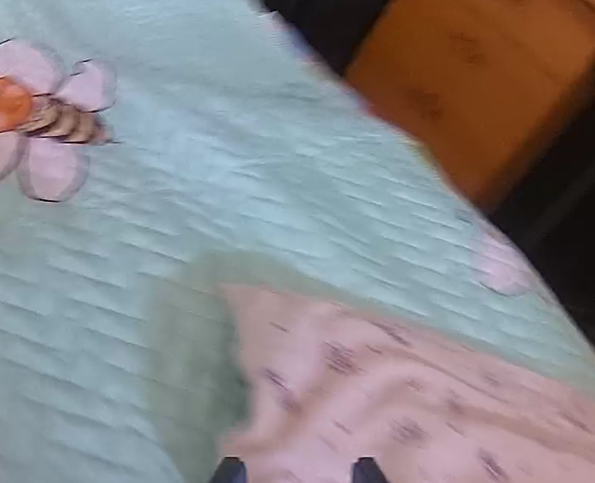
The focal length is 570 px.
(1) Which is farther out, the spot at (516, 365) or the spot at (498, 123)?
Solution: spot at (498, 123)
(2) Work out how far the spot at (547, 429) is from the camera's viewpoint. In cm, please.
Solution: 28.7
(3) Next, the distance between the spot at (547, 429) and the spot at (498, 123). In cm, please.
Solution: 83.4
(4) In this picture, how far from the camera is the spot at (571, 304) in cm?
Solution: 116.0
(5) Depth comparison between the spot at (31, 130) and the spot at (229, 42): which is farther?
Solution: spot at (229, 42)
